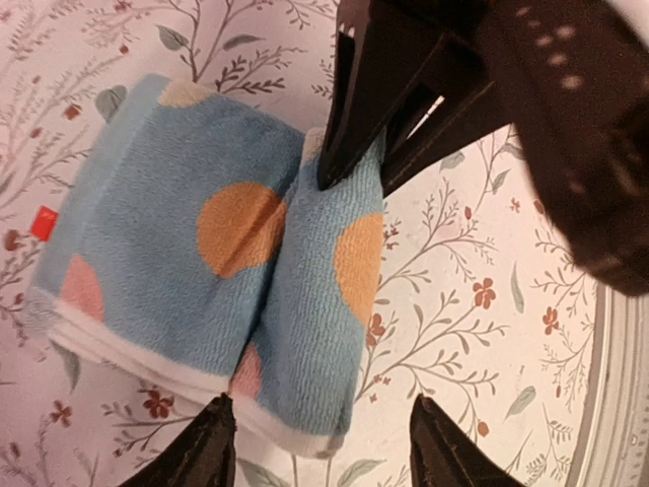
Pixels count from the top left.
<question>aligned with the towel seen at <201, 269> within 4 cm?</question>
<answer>No</answer>
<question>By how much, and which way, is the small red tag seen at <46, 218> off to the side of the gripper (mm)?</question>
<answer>Around 136 mm left.</answer>
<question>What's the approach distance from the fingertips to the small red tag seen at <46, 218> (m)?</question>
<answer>0.062 m in the pointing direction.</answer>
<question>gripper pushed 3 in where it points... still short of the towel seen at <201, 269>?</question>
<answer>No</answer>
